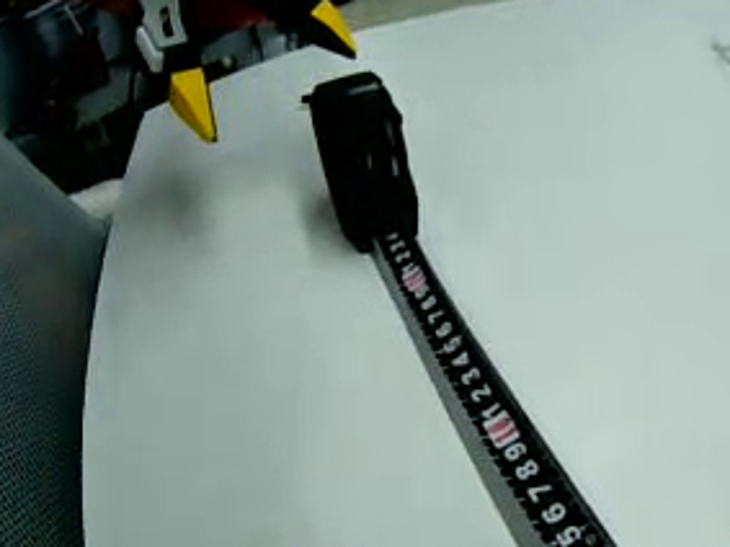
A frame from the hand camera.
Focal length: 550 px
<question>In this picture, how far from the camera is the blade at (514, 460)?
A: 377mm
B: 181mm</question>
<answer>B</answer>
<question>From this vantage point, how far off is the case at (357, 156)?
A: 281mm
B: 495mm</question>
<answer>A</answer>
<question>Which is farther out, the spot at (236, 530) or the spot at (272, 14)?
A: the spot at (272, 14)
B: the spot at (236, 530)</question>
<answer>A</answer>
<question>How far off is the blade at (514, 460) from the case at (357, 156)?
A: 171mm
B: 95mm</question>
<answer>A</answer>
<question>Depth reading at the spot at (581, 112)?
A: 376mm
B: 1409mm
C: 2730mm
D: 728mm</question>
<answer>A</answer>
